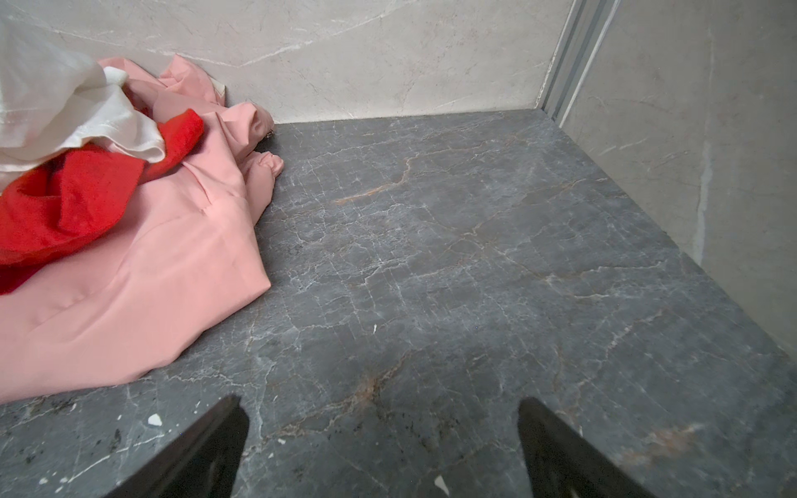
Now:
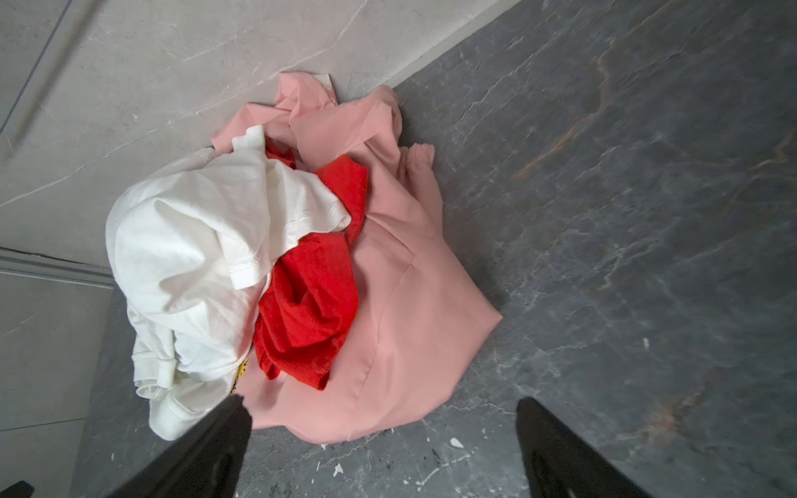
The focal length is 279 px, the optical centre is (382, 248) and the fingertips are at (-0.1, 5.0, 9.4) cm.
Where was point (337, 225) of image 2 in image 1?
[143, 150]
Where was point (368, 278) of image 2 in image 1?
[148, 206]
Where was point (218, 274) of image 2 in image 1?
out of view
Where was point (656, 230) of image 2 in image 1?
[406, 255]
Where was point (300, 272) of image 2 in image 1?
[63, 172]
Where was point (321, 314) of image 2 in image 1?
[59, 221]
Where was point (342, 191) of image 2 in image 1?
[170, 135]
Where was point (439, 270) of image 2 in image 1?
[227, 220]
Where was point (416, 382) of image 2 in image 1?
[140, 318]
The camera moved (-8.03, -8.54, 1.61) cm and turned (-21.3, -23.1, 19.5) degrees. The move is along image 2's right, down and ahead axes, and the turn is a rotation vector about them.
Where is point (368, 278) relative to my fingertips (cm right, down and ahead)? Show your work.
In image 1: (148, 206)
Lens distortion: small
Corrected for the turn = (148, 206) rotated by (21.3, 23.1, -19.5) degrees = (271, 168)
Parallax in y = 168 - 278 = -110 px
Pixels from centre = 168 - 248 = -80 px
Depth = (focal length * move down - pixels from centre * move ahead) / parallax = (279 * (-8.54) - (-80) * 1.61) / (-110) = (-2382.66 - (-128.8)) / (-110) = -2253.86 / (-110) = 20.5 cm
Right of the camera ~ -1.0 cm
Down from the camera ~ 2.0 cm
From the fingertips = (right, down, depth) - fingertips = (-1.0, 2.0, 20.5) - (-0.1, 5.0, 9.4) = (-0.9, -3.0, 11.1) cm
Would closing now pinch that exact spot? no
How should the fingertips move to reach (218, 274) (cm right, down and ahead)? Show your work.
In image 1: out of view, so can't triangulate
Estimated depth ~ 23.4 cm
Right of the camera ~ -13.7 cm
Down from the camera ~ 2.0 cm
From the fingertips = (right, down, depth) - fingertips = (-13.7, 2.0, 23.4) - (-0.1, 5.0, 9.4) = (-13.6, -3.0, 14.0) cm
Would closing now pinch that exact spot? no
